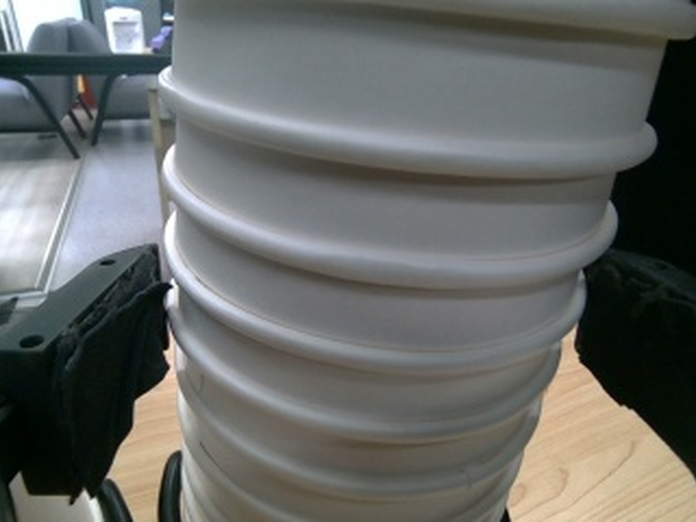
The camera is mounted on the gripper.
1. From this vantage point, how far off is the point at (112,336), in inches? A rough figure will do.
Looks like 3 in.
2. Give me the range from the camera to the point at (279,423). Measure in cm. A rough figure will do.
I'd say 7 cm.
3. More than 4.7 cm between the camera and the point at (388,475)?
Yes
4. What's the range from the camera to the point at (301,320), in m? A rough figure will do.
About 0.06 m from the camera.
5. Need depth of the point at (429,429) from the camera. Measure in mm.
Roughly 67 mm from the viewpoint.
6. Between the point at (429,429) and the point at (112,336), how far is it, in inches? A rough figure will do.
Straight line: 2 in.
